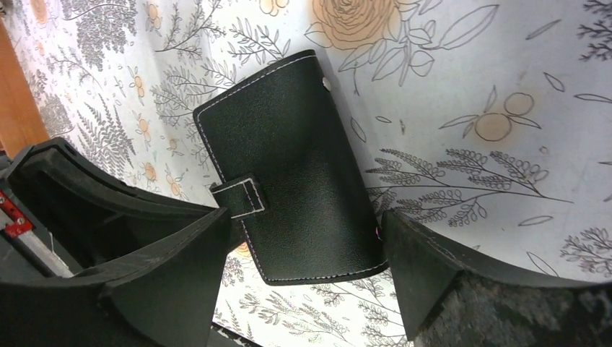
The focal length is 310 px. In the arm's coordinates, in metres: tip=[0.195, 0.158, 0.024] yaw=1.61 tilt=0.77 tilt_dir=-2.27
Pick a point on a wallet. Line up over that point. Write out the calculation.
Wallet: at (291, 194)
Going straight down, the gripper lands at: (307, 215)
Gap right in the picture ≈ -0.008 m
Gap up in the picture ≈ 0.009 m
Picture right, in the arm's axes = (cos(yaw), sin(yaw)) = (cos(1.61), sin(1.61)) = (-0.039, 0.999)
Picture up, in the arm's axes = (-sin(yaw), cos(yaw)) = (-0.999, -0.039)
Move = gap right * picture right + gap up * picture up = -0.008 * (-0.039, 0.999) + 0.009 * (-0.999, -0.039) = (-0.009, -0.008) m
Target = tip + move = (0.195, 0.158) + (-0.009, -0.008) = (0.186, 0.150) m
Length of the move = sqrt((-0.009)^2 + (-0.008)^2) = 0.012 m
Already lined up (within 0.02 m)? 0.012 < 0.02, so yes
